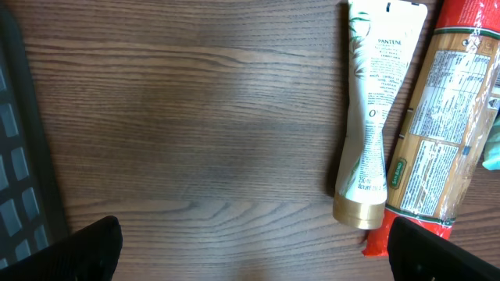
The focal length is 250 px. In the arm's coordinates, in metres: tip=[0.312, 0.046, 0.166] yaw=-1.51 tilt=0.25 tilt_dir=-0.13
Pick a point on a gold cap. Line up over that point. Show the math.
Gold cap: pixel (360, 215)
Where the gripper would land: (242, 137)
Offset right in the image ≈ 0.109 m
Offset up in the image ≈ -0.063 m
Image right, in the arm's axes = (cos(yaw), sin(yaw)) = (cos(-1.51), sin(-1.51)) = (0.061, -0.998)
Image up, in the arm's axes = (-sin(yaw), cos(yaw)) = (0.998, 0.061)
Move = offset right × image right + offset up × image up = 0.109 × (0.061, -0.998) + (-0.063) × (0.998, 0.061) = (-0.056, -0.113) m
New position = tip + move = (0.312, 0.046) + (-0.056, -0.113) = (0.256, -0.067) m
Length of the move = √((-0.056)² + (-0.113)²) = 0.126 m
Already lined up (within 0.02 m)? 0.126 ≥ 0.02, so no
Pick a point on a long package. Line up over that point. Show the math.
Long package: pixel (451, 112)
Where the gripper would land: (242, 137)
Offset right in the image ≈ 0.196 m
Offset up in the image ≈ 0.032 m
Image right, in the arm's axes = (cos(yaw), sin(yaw)) = (cos(-1.51), sin(-1.51)) = (0.061, -0.998)
Image up, in the arm's axes = (-sin(yaw), cos(yaw)) = (0.998, 0.061)
Move = offset right × image right + offset up × image up = 0.196 × (0.061, -0.998) + 0.032 × (0.998, 0.061) = (0.044, -0.194) m
New position = tip + move = (0.312, 0.046) + (0.044, -0.194) = (0.356, -0.148) m
Length of the move = √(0.044² + (-0.194)²) = 0.199 m
Already lined up (within 0.02 m)? 0.199 ≥ 0.02, so no
